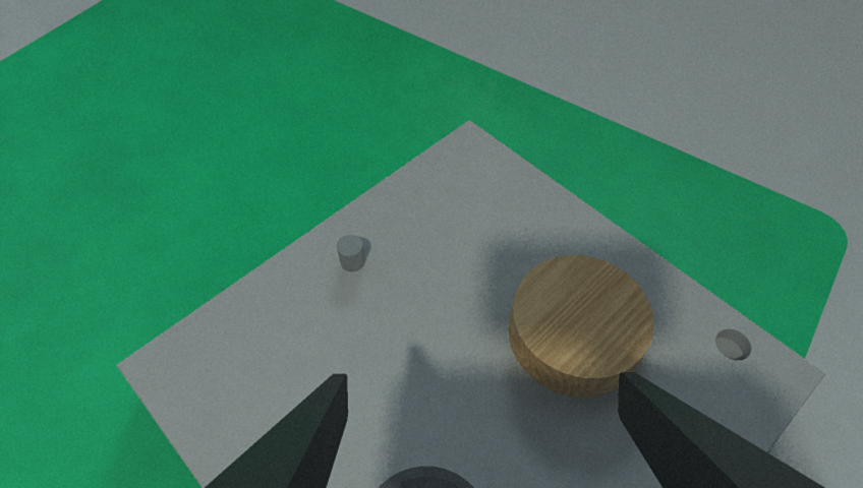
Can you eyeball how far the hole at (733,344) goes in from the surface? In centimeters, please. 0.8
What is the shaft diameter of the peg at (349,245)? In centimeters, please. 1.0
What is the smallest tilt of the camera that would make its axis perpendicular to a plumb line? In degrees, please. 55
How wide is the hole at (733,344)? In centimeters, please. 1.3
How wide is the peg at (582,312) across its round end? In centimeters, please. 5.0
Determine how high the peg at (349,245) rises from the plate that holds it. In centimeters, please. 1.2
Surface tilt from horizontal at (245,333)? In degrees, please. 0
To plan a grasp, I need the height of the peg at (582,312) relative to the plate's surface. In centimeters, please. 1.7
